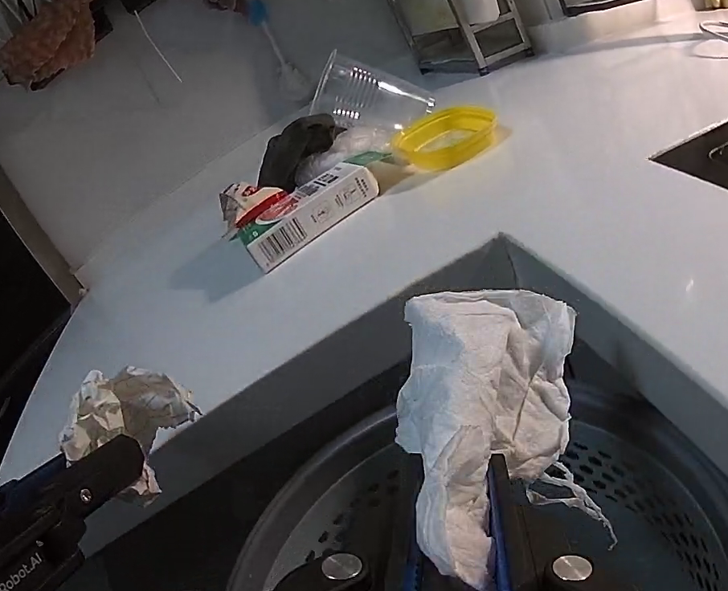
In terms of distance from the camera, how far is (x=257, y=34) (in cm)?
67.3

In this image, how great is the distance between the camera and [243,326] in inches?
11.58

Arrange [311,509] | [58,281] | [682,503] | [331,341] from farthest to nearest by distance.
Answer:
[58,281] → [311,509] → [331,341] → [682,503]

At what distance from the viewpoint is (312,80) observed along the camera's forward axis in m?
0.723

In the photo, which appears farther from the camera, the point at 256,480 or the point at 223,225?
the point at 223,225

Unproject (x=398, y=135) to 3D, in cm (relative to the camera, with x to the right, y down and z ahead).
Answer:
(2.3, -12.5, 37.1)

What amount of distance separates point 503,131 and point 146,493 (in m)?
0.334

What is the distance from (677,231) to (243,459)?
0.245 m

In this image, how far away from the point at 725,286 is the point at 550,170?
0.479ft

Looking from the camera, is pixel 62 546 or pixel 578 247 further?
pixel 578 247

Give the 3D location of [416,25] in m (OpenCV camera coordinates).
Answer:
(0.061, -0.410, 0.665)

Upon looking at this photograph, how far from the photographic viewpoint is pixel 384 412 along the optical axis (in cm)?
26.7

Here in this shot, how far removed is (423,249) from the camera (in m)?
0.259

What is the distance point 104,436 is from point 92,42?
61.6 cm

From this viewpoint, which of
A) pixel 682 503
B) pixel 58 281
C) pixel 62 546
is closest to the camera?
pixel 62 546

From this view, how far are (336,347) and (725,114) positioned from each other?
0.276 metres

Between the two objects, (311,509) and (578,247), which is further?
(311,509)

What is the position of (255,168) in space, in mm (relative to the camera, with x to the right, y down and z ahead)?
(-174, -200, 746)

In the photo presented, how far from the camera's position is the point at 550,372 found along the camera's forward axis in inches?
5.12

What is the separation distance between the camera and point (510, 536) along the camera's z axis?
7.9cm

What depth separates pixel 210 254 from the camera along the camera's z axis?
46.2 centimetres

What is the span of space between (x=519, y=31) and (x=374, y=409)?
20.06 inches

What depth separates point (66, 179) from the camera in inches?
27.04
